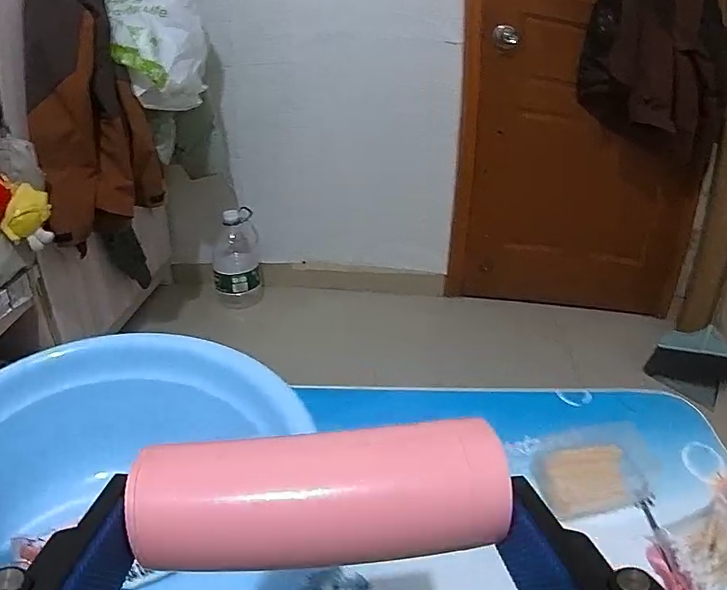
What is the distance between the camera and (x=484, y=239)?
1.513m

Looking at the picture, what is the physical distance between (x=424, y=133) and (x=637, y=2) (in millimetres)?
749

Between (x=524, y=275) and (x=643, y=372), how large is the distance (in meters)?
0.500

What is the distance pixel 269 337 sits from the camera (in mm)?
1386

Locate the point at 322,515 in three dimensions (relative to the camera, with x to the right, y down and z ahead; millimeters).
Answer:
(-8, 44, 91)

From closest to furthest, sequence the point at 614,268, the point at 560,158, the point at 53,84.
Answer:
the point at 53,84 → the point at 560,158 → the point at 614,268

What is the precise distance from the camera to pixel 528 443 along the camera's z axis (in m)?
0.341

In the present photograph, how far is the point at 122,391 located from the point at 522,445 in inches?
11.25

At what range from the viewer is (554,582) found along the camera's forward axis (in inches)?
2.87

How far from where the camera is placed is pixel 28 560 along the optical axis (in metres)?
0.206

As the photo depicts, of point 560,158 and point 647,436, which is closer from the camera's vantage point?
point 647,436

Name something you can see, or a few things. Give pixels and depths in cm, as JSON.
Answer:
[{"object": "smooth pink cylinder", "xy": [318, 496], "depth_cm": 9.2}]

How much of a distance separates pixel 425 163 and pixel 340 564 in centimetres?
142.3

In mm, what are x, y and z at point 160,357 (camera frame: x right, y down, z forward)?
(-127, 38, 285)

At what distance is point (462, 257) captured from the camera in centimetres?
154.9

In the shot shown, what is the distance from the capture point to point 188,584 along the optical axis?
0.730 feet

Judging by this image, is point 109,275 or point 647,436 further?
point 109,275

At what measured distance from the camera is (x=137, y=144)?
940 mm
